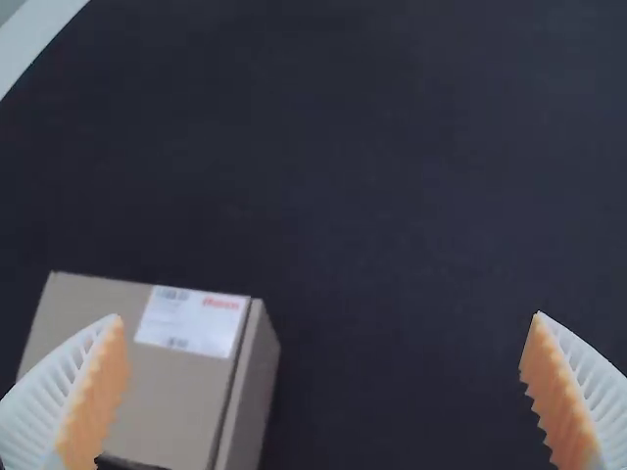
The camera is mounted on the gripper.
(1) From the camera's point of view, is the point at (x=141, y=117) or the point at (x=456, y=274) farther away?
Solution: point at (x=141, y=117)
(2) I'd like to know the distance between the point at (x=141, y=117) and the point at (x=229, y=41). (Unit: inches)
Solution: 6.6
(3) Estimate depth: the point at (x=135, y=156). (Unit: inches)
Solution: 22.5
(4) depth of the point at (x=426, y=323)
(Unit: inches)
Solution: 17.0
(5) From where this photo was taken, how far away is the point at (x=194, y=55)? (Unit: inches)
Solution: 26.4
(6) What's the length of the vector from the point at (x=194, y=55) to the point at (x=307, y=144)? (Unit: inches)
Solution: 9.7
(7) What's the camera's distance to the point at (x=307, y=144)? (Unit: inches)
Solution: 21.8
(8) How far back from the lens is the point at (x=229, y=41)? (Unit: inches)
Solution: 26.7
